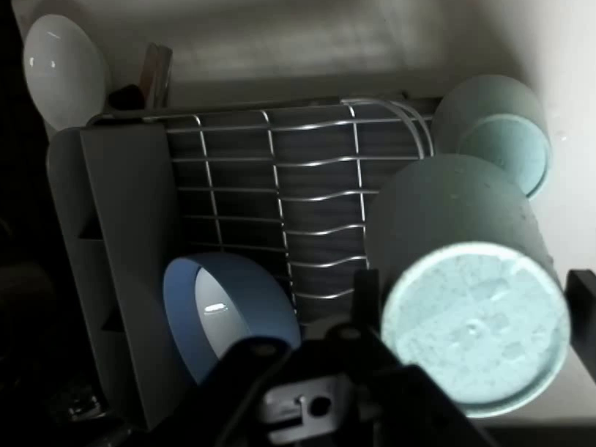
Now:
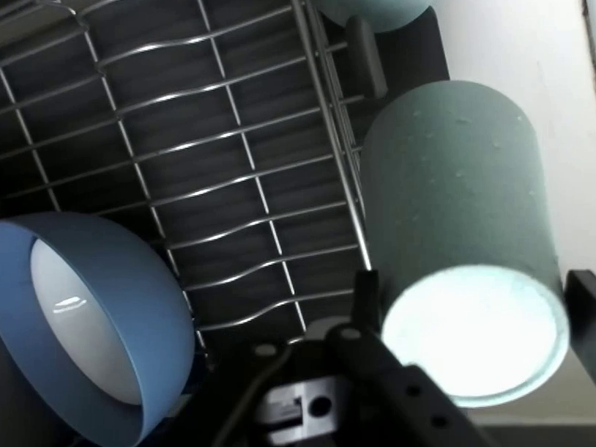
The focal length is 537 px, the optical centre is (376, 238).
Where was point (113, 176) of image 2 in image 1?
[263, 224]
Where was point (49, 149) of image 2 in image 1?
[223, 193]
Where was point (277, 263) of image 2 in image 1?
hidden
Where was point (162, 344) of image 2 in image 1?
hidden
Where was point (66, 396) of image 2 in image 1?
[201, 369]
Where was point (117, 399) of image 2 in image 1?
hidden
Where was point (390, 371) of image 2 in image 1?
on the gripper
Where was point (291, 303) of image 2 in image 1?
hidden
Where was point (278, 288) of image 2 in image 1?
hidden
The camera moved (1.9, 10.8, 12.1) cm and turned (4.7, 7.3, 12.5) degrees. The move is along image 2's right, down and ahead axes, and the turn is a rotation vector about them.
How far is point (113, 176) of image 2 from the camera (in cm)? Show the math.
Match in image 1: (263, 224)
Lens distortion: small
Corrected for the turn = (263, 224) rotated by (-4.7, -7.3, -12.5) degrees = (194, 302)
Parallax in y = 302 - 176 = 126 px
Pixels from centre = 302 - 238 = 64 px
Depth = (focal length * move down - pixels from centre * move ahead) / parallax = (537 * 10.8 - 64 * 12.1) / 126 = (5799.6 - 774.4) / 126 = 5025.2 / 126 = 39.9 cm
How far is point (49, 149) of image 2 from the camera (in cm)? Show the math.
Match in image 1: (223, 193)
Lens distortion: small
Corrected for the turn = (223, 193) rotated by (-4.7, -7.3, -12.5) degrees = (145, 279)
Parallax in y = 279 - 149 = 130 px
Pixels from centre = 279 - 238 = 41 px
Depth = (focal length * move down - pixels from centre * move ahead) / parallax = (537 * 10.8 - 41 * 12.1) / 130 = (5799.6 - 496.1) / 130 = 5303.5 / 130 = 40.8 cm
